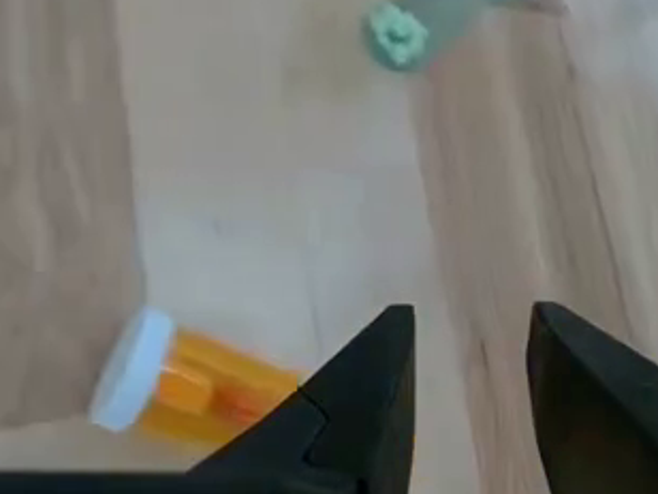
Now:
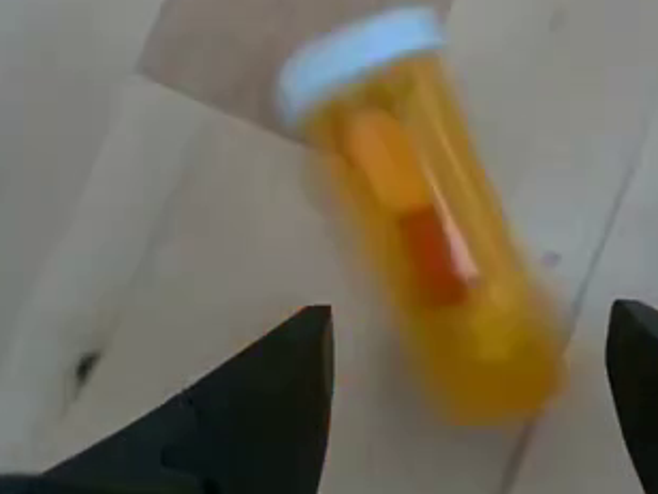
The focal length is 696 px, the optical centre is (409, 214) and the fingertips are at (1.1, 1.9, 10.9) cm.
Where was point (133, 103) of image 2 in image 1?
out of view
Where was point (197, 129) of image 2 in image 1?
[8, 450]
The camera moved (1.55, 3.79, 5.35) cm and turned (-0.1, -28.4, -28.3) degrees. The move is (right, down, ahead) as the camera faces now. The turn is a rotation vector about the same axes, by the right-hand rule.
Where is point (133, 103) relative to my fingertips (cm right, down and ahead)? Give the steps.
Same point in image 1: out of view, so can't triangulate
Depth by eye ≈ 12.1 cm
Right of the camera = (x - centre x) · depth / focal length = (133 - 409) · 12.1 / 696 = -4.8 cm
Down from the camera = (y - centre y) · depth / focal length = (103 - 214) · 12.1 / 696 = -1.9 cm
From the fingertips = (right, down, depth) - fingertips = (-4.8, -1.9, 12.1) - (1.1, 1.9, 10.9) = (-5.9, -3.8, 1.2) cm
Is that point where the fingertips would close? no
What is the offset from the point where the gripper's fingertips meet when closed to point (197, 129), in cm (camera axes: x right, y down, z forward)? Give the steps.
Same point in image 1: (8, 450)
Lens distortion: small
With the camera's turn undone = (8, 450) rotated by (0.1, 28.4, 28.3) degrees = (328, 304)
Parallax in y = 304 - 129 = 175 px
Pixels from centre = 304 - 214 = 90 px
Depth = (focal length · move down - pixels from centre · move ahead) / parallax = (696 · 3.79 - 90 · 5.35) / 175 = (2637.84 - 481.5) / 175 = 2156.34 / 175 = 12.3 cm
Right of the camera = (x - centre x) · depth / focal length = (197 - 409) · 12.3 / 696 = -3.7 cm
Down from the camera = (y - centre y) · depth / focal length = (129 - 214) · 12.3 / 696 = -1.5 cm
From the fingertips = (right, down, depth) - fingertips = (-3.7, -1.5, 12.3) - (1.1, 1.9, 10.9) = (-4.8, -3.4, 1.4) cm
Is that point where the fingertips would close? no
